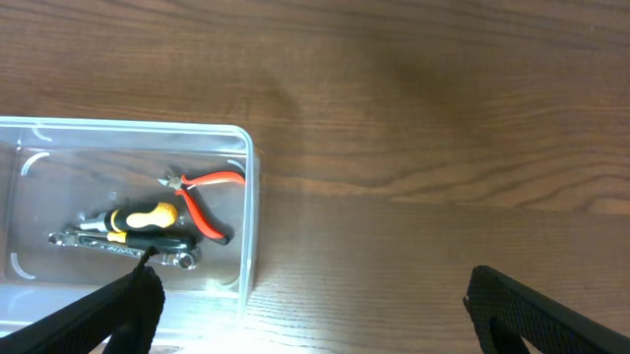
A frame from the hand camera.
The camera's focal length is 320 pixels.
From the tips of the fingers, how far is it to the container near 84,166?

About 39.1 cm from the container near 84,166.

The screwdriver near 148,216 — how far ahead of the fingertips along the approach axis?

21.9 cm forward.

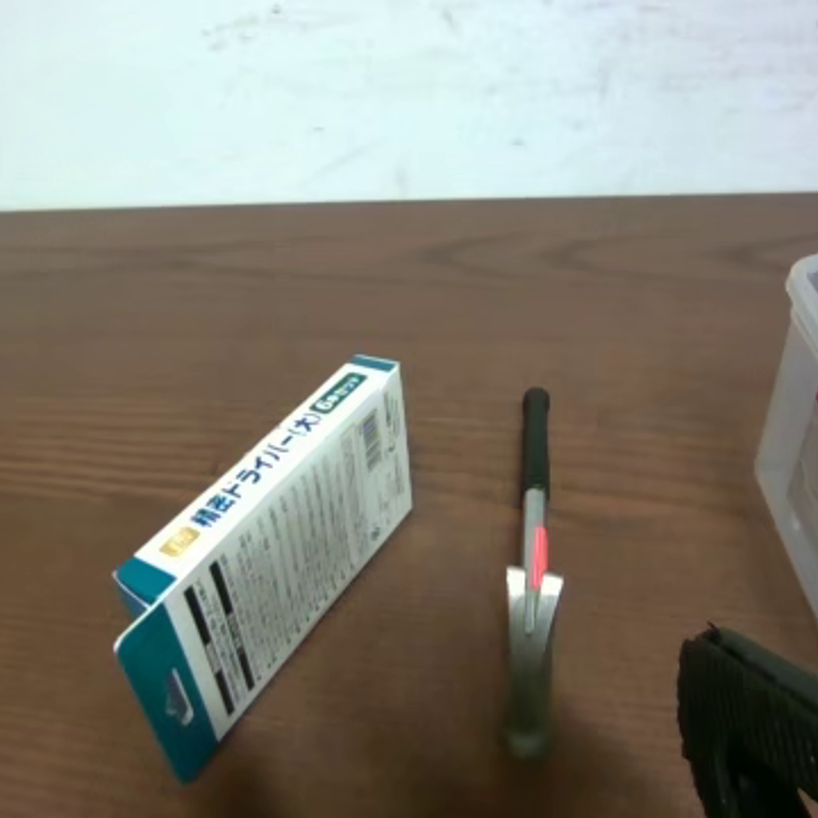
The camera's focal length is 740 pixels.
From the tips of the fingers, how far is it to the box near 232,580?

About 13.8 cm from the box near 232,580.

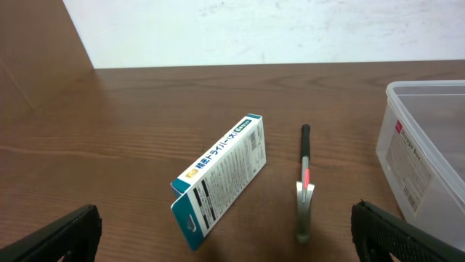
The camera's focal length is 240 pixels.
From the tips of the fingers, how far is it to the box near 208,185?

About 13.8 cm from the box near 208,185.

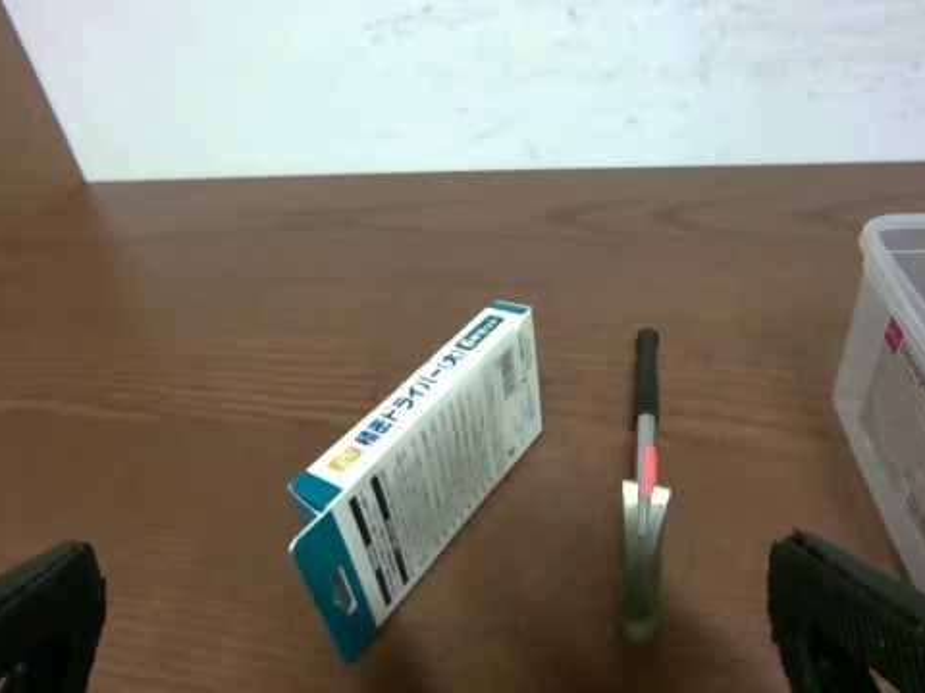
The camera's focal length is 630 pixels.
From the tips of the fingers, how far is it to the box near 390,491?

About 13.8 cm from the box near 390,491.

